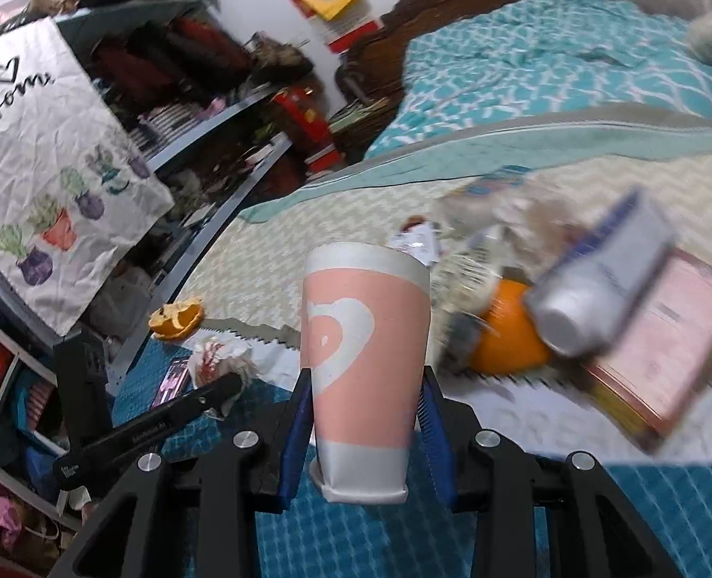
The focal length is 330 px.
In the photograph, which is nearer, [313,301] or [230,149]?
[313,301]

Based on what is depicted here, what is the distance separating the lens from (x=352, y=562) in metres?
0.135

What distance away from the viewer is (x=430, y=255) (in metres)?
0.277

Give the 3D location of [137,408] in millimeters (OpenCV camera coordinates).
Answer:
(-347, 183, 405)

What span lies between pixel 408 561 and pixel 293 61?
7.313 feet

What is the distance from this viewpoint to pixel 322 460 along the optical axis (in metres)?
0.095

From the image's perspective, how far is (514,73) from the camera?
0.746 metres

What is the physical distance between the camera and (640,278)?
0.400 ft

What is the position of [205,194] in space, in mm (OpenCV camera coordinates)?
(-675, -427, 1312)

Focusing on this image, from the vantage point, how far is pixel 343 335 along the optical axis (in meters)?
0.103

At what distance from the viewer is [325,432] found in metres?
0.097

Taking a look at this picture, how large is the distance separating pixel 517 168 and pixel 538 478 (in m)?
0.293

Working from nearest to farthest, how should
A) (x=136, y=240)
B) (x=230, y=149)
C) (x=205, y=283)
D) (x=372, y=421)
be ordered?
(x=372, y=421) < (x=205, y=283) < (x=136, y=240) < (x=230, y=149)

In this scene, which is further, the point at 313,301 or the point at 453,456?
the point at 313,301

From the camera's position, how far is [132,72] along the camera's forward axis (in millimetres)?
959

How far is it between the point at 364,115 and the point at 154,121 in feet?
3.747

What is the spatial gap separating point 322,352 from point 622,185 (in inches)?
12.78
